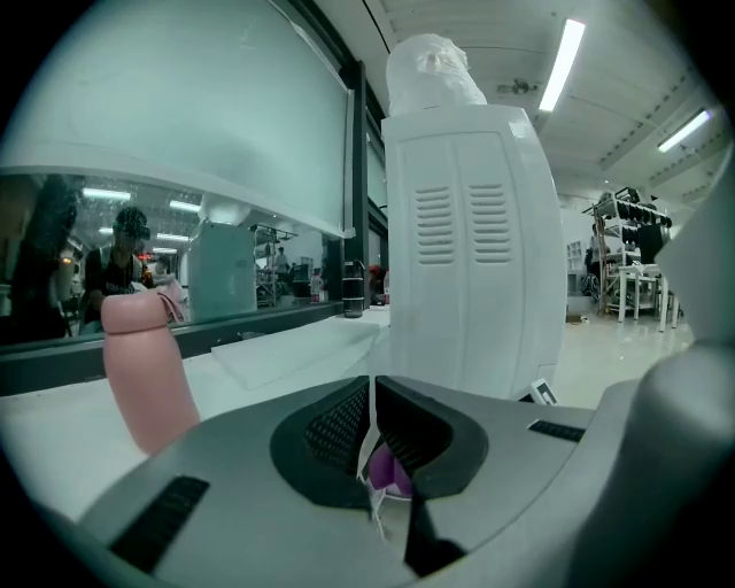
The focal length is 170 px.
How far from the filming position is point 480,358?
0.22 m

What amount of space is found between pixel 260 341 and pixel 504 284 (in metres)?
0.49

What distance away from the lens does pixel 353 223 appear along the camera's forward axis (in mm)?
912

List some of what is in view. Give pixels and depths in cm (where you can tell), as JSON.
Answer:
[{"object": "bottle", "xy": [142, 369]}, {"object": "dispenser", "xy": [471, 253], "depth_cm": 21.8}]

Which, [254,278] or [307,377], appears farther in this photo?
[254,278]

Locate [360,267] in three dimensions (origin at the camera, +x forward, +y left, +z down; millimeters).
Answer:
(711, 38, -107)

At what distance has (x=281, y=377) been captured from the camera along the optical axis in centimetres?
23.0

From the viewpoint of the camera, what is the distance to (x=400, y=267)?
0.26 meters

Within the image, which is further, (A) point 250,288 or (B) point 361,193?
(B) point 361,193

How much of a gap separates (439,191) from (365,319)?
53.6 centimetres

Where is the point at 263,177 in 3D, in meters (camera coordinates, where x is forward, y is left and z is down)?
(0.452, 0.345, -0.377)

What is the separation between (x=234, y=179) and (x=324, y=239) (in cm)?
60.3

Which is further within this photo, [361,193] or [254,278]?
[361,193]

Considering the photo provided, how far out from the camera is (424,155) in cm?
22.7

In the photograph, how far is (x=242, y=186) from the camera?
0.39m

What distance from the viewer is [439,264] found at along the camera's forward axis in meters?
0.24

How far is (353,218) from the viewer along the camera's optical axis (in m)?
0.91

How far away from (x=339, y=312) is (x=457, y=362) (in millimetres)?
610
